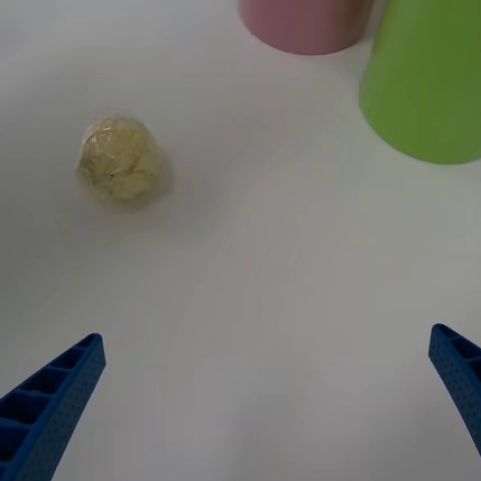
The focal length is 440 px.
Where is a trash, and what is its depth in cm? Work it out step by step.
Position in the image: (121, 160)
Edges: (113, 200), (130, 118)
Span in the image = √((130 − 113)² + (200 − 118)²) = 84 px
Real span ≈ 6.6 cm
Depth = focal length × real span ÷ span in the image = 440 × 6.6 ÷ 84 = 34.6 cm
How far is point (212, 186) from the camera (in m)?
0.39
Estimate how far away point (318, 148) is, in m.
0.41
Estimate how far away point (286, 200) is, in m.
0.38
